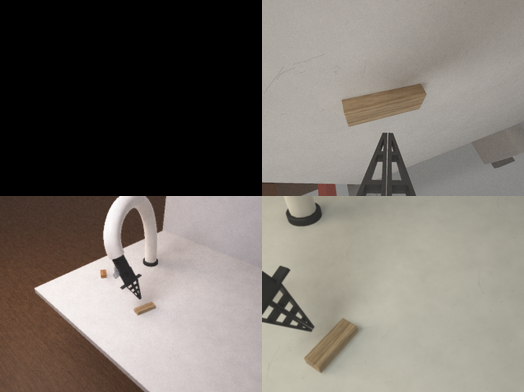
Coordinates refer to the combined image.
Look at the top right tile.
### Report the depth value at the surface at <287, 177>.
Approximately 33.7 centimetres.

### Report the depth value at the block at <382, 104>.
Approximately 17.4 centimetres.

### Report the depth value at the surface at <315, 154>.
Approximately 28.1 centimetres.

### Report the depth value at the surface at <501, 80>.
Approximately 28.2 centimetres.

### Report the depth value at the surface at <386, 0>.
Approximately 10.1 centimetres.

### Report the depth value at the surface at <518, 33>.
Approximately 17.9 centimetres.

